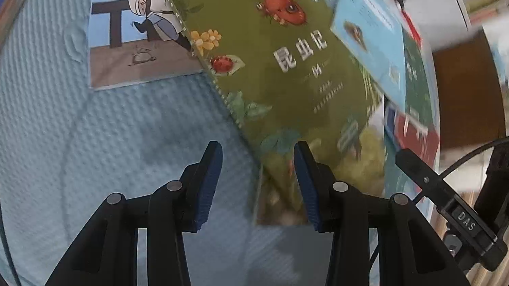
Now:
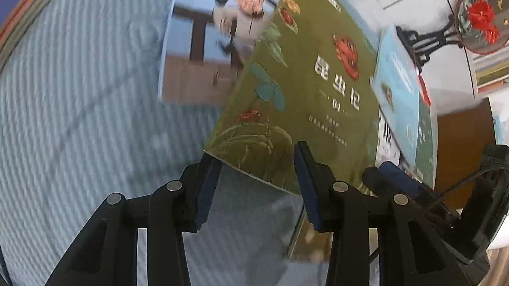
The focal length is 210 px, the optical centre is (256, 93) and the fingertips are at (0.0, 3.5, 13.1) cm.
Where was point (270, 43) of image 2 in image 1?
[191, 9]
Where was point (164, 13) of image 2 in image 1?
[88, 14]
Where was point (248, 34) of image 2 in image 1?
[163, 7]
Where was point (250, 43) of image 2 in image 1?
[166, 14]
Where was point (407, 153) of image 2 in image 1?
[393, 94]
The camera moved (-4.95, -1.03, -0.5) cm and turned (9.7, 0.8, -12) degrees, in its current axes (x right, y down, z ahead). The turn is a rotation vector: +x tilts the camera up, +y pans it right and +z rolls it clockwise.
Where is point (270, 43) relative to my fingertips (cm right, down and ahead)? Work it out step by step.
Same point in image 1: (191, 9)
Lens distortion: too large to triangulate
Estimated depth ≈ 14.1 cm
Right of the camera = (x − centre x) × depth ÷ focal length = (270 − 256) × 14.1 ÷ 210 = 0.9 cm
Down from the camera = (y − centre y) × depth ÷ focal length = (43 − 93) × 14.1 ÷ 210 = -3.4 cm
Offset = (right, down, depth) − fingertips = (0.9, -3.4, 14.1) − (0.0, 3.5, 13.1) = (0.9, -6.9, 1.0) cm
Between the fingers? no
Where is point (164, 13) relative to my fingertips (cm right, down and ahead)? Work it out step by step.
Same point in image 1: (88, 14)
Lens distortion: too large to triangulate
Estimated depth ≈ 12.0 cm
Right of the camera ≈ -6.0 cm
Down from the camera ≈ -5.2 cm
Offset = (right, down, depth) − fingertips = (-6.0, -5.2, 12.0) − (0.0, 3.5, 13.1) = (-6.0, -8.7, -1.1) cm
Between the fingers? no
